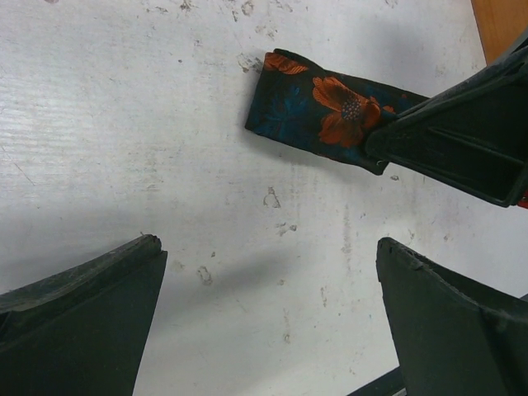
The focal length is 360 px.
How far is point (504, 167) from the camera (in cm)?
18.0
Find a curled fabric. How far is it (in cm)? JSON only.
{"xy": [319, 109], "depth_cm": 19.2}
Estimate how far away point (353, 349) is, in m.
0.262
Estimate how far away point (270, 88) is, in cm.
19.2
